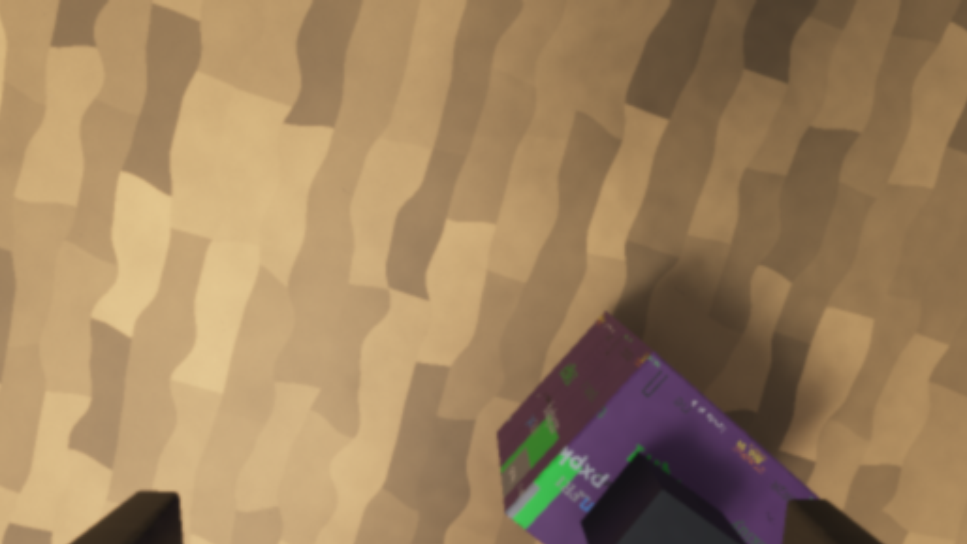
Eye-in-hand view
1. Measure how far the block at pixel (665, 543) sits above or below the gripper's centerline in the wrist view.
Down: 5.4 cm.
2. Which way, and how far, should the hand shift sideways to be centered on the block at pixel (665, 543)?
Right: 5.5 cm.
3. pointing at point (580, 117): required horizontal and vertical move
Right: 4.3 cm, then up: 8.0 cm.
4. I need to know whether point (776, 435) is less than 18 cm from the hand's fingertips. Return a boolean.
False
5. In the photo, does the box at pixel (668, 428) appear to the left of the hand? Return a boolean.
False
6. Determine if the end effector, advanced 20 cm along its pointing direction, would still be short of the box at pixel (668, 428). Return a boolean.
False
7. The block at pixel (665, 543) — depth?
21.2 cm.
